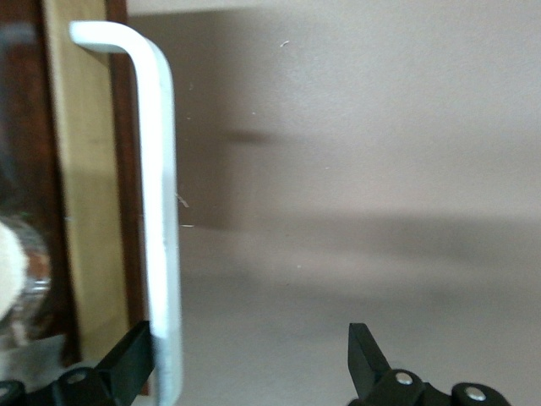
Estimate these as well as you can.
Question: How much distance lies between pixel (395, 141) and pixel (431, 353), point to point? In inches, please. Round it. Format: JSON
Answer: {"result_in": 7}

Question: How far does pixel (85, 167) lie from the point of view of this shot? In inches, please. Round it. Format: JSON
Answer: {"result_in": 5}

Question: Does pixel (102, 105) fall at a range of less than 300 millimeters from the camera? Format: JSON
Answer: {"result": true}

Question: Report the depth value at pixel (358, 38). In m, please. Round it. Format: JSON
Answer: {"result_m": 0.23}

